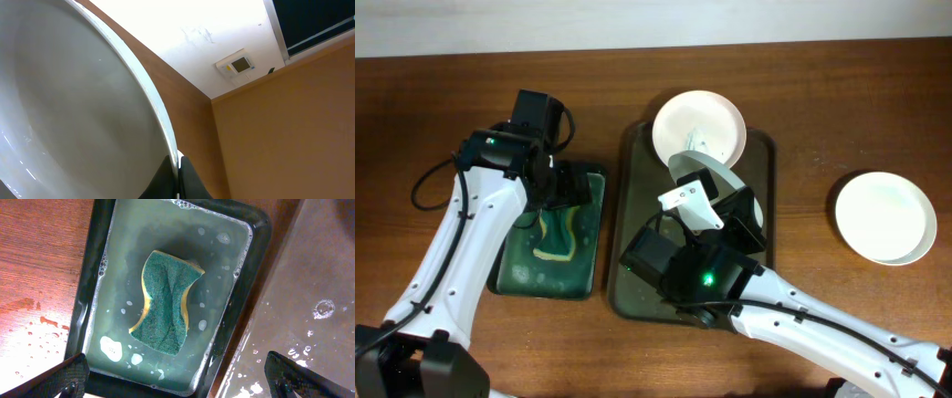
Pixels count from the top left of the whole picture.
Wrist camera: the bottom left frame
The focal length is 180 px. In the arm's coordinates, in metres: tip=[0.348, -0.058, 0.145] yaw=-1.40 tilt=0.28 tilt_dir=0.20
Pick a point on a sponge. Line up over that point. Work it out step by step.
Sponge: pixel (167, 301)
Going straight down, the gripper lands at: (178, 309)
Gap right in the picture ≈ -0.014 m
Gap up in the picture ≈ 0.009 m
Picture right, in the arm's axes = (cos(yaw), sin(yaw)) = (cos(-1.40), sin(-1.40)) = (0.170, -0.985)
Picture up, in the arm's axes = (-sin(yaw), cos(yaw)) = (0.985, 0.170)
Move = gap right · picture right + gap up · picture up = -0.014 · (0.170, -0.985) + 0.009 · (0.985, 0.170) = (0.006, 0.015) m
Goal = tip + move = (0.348, -0.058) + (0.006, 0.015) = (0.354, -0.043) m
Length of the move = √(0.006² + 0.015²) = 0.016 m
Lined up to begin with (within 0.02 m)? 0.016 < 0.02, so yes
